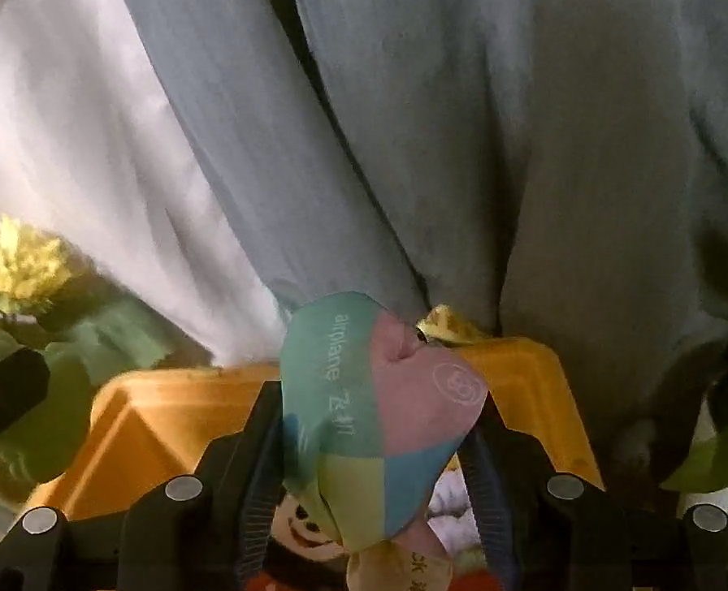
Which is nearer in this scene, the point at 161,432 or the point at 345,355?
the point at 345,355

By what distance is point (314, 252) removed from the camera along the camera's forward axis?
0.30 m

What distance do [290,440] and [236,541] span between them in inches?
1.15

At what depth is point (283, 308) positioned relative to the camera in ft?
1.38

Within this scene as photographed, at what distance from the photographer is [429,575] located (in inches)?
4.01

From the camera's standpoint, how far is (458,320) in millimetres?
276

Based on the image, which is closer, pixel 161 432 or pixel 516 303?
pixel 516 303

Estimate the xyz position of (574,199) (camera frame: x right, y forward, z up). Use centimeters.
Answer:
(9.7, 21.4, 4.3)

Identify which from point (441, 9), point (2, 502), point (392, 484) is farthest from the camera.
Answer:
point (2, 502)

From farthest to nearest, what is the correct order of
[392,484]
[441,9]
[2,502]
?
1. [2,502]
2. [441,9]
3. [392,484]

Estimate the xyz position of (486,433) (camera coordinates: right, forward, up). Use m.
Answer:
(0.024, 0.094, -0.027)

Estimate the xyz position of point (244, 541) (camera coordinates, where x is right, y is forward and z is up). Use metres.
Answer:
(-0.019, 0.073, -0.040)

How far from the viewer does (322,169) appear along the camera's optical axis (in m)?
0.26

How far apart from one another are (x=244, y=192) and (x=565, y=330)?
0.20m

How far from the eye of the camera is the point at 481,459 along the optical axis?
0.298 ft

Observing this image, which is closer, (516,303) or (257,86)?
(257,86)

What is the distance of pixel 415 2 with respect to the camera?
0.22 metres

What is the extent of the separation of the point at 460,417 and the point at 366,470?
21 mm

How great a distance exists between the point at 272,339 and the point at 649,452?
315mm

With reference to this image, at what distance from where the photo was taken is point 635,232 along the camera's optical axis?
0.22 metres

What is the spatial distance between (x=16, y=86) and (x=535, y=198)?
0.33 meters

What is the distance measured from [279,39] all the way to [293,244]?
126mm

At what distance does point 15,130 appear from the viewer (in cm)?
27.0
